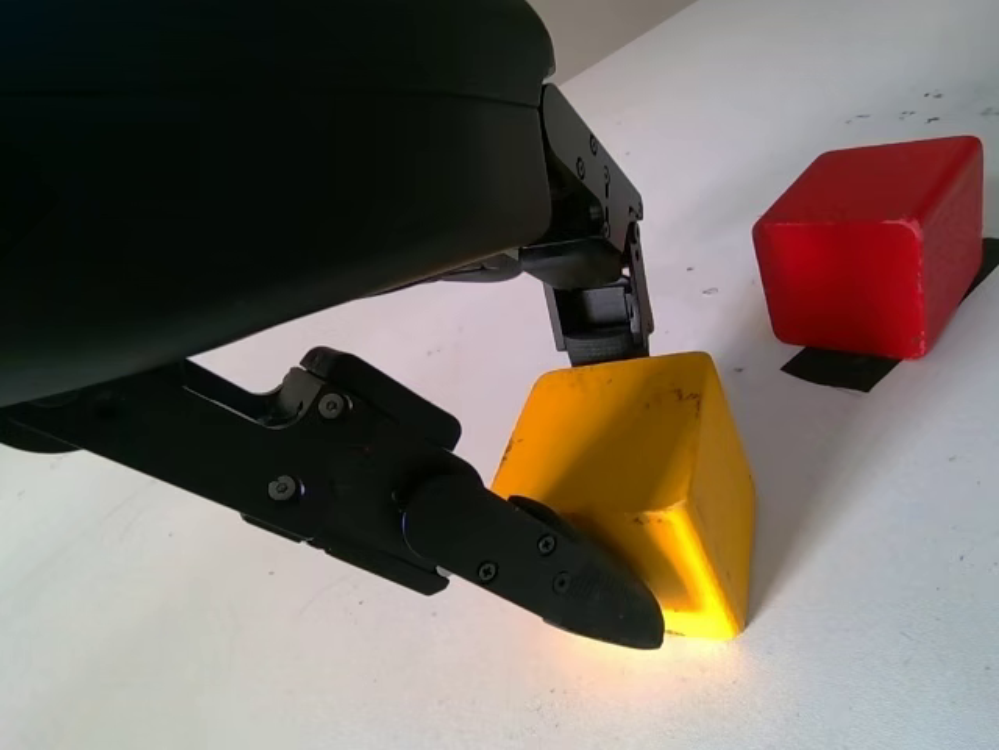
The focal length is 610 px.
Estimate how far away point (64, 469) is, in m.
0.457
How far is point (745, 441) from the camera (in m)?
0.184
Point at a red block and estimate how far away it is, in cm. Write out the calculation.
Position in the image: (868, 249)
Edges: (756, 246), (981, 246)
Apparent size = 981 - 756 = 225 px
Actual size ≈ 6.4 cm
Depth = focal length · actual size / apparent size = 610 · 6.4 / 225 = 17.4 cm
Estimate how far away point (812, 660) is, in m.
0.133
